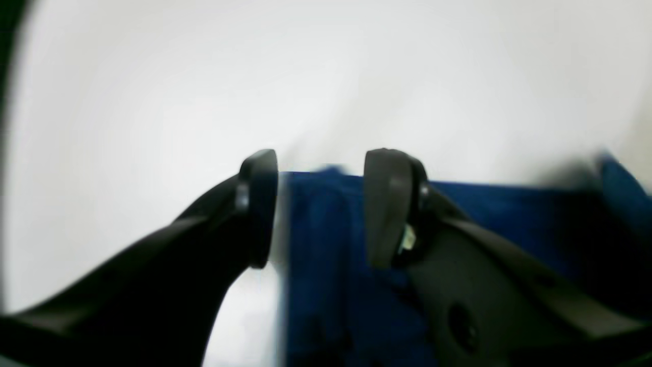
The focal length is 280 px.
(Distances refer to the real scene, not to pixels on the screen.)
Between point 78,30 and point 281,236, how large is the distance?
0.177 m

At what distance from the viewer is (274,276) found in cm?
16.2

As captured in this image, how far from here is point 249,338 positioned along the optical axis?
156 millimetres

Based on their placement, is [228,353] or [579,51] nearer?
[228,353]

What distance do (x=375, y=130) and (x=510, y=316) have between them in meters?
0.140

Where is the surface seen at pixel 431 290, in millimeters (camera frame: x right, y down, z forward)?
(30, 31, 83)

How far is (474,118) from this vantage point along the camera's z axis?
192mm

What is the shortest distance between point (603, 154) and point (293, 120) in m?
0.227

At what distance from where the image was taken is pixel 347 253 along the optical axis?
16.7 cm

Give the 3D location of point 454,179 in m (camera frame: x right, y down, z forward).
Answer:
(0.082, -0.004, 0.183)

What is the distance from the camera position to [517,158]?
0.628ft

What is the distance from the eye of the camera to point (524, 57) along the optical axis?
0.204 metres

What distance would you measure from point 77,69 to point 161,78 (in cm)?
4.9

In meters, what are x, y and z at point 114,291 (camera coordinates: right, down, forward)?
(-0.040, 0.019, 0.050)

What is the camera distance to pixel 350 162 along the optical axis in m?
0.176

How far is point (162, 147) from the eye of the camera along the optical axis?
16.3cm

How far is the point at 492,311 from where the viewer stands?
6.1 cm

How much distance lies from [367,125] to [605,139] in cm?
18.2

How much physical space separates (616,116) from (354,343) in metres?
0.254
